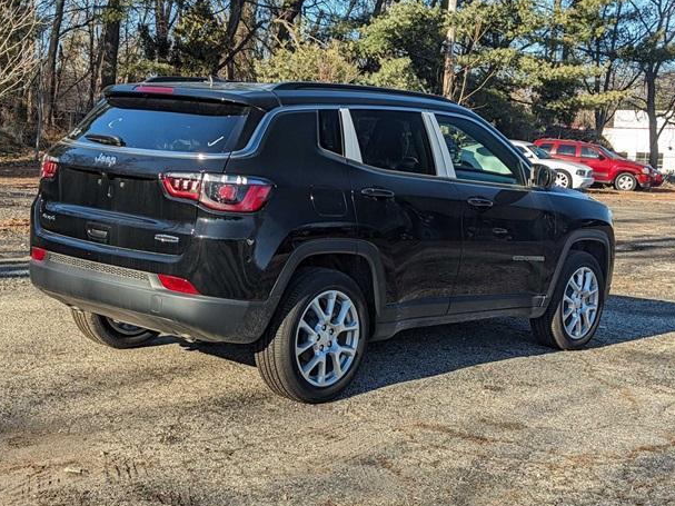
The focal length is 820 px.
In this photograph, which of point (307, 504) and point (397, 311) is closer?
point (307, 504)

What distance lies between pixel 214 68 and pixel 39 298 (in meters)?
22.7

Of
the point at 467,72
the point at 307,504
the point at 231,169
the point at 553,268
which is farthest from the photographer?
the point at 467,72

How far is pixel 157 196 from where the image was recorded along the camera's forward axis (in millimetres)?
4471

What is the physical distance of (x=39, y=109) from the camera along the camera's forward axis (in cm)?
2695

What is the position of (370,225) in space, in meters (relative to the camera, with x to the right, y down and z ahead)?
(0.20, -0.17, 5.01)

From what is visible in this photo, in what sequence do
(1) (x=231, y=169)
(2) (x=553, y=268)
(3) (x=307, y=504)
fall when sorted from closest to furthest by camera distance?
(3) (x=307, y=504)
(1) (x=231, y=169)
(2) (x=553, y=268)

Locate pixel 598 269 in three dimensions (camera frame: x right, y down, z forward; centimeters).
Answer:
(221, 14, 693)

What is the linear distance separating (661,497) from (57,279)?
3.51m

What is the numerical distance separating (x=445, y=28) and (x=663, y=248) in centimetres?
1500

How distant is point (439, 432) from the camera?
4638mm

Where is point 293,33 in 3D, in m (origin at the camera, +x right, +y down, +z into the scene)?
(-1.53, -7.51, 28.02)

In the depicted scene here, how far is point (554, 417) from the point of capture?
198 inches

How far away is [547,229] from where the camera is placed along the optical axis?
6.35m

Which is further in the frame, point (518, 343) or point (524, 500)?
point (518, 343)

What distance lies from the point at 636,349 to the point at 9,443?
16.6ft

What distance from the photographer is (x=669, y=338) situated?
742 cm

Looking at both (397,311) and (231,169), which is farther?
(397,311)

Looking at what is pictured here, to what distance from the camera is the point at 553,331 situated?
6.63 meters

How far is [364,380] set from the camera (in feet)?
18.1

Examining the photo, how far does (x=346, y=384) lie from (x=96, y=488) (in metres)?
1.87

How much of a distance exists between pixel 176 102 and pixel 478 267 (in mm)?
2421

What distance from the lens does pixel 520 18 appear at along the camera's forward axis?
29559mm
